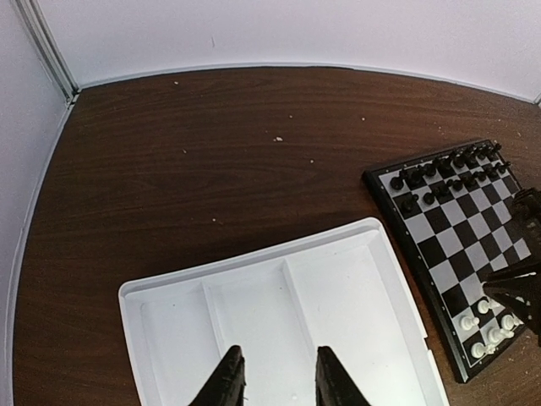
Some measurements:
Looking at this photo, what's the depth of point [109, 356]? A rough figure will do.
24 cm

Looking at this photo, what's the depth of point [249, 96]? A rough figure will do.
41 cm

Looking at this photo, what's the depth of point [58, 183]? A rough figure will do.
33 cm

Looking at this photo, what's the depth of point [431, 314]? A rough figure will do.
27 cm

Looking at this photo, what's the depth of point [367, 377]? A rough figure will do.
24 cm

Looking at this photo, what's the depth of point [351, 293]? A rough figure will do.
28 cm

